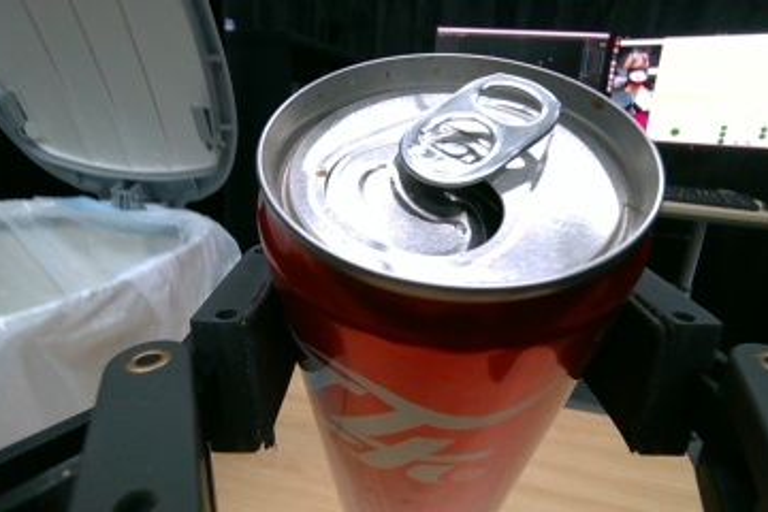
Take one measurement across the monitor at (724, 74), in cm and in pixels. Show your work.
Physical size ≈ 34.7 cm
Edges: (724, 35), (724, 146)
Size in pixels = 146 − 35 = 111 px
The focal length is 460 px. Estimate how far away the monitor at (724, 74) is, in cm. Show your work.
Distance = focal length × physical size ÷ size in pixels = 460 × 34.7 ÷ 111 = 143.8 cm
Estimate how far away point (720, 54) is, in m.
1.474
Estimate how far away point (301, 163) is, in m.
0.083
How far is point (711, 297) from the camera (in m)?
1.841
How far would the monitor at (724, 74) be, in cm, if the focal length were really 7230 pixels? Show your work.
Distance = focal length × physical size ÷ size in pixels = 7230 × 34.7 ÷ 111 = 2260.2 cm
